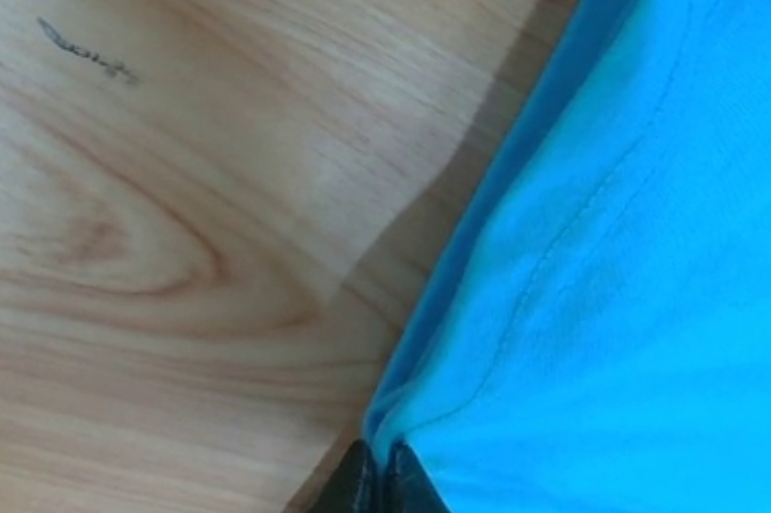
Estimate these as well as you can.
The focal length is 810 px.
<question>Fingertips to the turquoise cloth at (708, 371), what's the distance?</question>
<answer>7.0 cm</answer>
